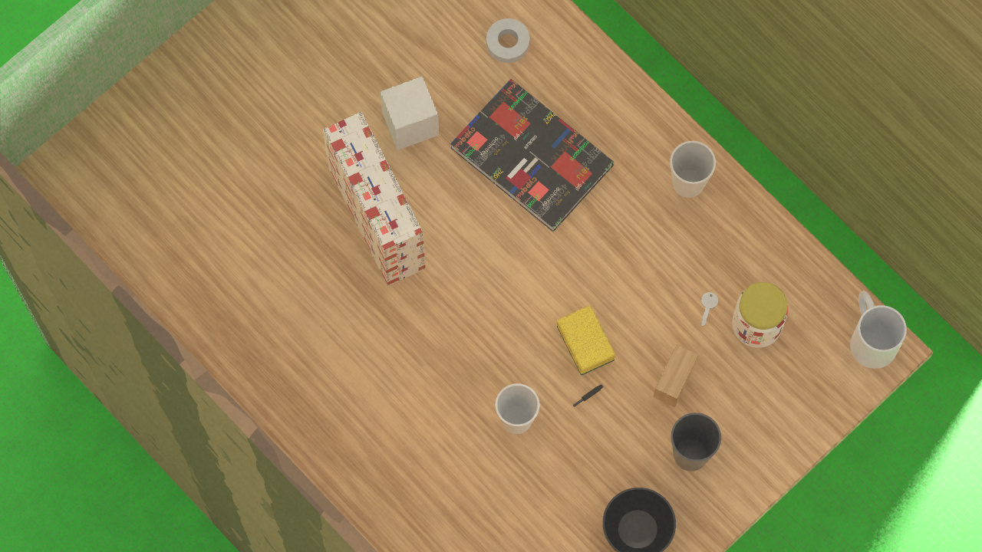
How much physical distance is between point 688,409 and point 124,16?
1.030 meters

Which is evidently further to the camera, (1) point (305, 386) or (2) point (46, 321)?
(2) point (46, 321)

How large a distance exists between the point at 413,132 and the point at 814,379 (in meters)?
0.714

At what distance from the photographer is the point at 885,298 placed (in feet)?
16.448

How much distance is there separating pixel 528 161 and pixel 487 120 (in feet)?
0.302

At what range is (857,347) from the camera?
13.397 feet

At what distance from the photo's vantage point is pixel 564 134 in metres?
4.214

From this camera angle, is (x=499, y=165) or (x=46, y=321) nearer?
(x=499, y=165)

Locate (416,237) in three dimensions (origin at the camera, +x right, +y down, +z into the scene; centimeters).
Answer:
(-10.9, -5.7, 400.8)

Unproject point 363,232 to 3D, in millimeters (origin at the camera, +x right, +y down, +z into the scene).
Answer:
(-194, -66, 4151)

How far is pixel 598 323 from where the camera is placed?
161.79 inches

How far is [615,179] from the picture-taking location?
13.821 feet

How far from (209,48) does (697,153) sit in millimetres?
782

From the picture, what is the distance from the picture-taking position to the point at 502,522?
4.049 meters

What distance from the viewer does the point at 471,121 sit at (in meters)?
4.220

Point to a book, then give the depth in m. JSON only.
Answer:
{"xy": [532, 155], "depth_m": 4.204}

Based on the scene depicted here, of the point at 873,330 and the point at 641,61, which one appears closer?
the point at 873,330

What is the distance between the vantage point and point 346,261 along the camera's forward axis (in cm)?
417.1
